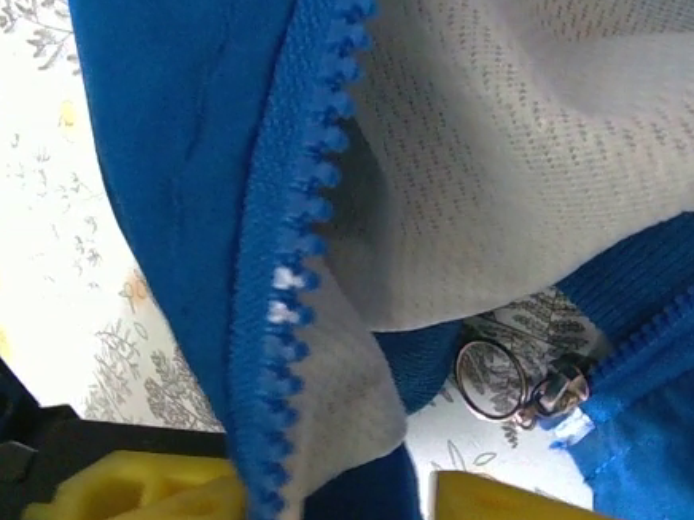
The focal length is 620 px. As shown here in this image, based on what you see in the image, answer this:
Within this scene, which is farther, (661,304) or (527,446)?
(527,446)

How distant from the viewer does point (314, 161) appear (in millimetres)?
62

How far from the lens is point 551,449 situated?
13.8 cm

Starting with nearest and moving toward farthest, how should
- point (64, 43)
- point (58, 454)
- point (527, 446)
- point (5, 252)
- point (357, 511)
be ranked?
1. point (357, 511)
2. point (58, 454)
3. point (527, 446)
4. point (64, 43)
5. point (5, 252)

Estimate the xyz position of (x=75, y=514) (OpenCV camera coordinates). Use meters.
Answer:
(-0.047, 0.044, 0.105)

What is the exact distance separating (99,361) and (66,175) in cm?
8.2

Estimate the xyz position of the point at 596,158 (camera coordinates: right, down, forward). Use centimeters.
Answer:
(3.0, -1.2, 7.6)

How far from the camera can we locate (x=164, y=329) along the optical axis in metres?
0.235

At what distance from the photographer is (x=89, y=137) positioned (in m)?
0.244

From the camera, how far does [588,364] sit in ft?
0.433

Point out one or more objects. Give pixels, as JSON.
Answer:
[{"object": "blue toothed zipper tape", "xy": [306, 204]}]

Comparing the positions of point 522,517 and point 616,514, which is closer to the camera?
point 522,517

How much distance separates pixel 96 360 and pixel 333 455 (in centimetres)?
21.9

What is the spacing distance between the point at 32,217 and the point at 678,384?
277 millimetres

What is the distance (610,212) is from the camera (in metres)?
0.079

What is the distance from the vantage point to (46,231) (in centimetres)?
28.2

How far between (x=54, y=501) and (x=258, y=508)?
57mm

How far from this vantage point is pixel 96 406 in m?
0.283
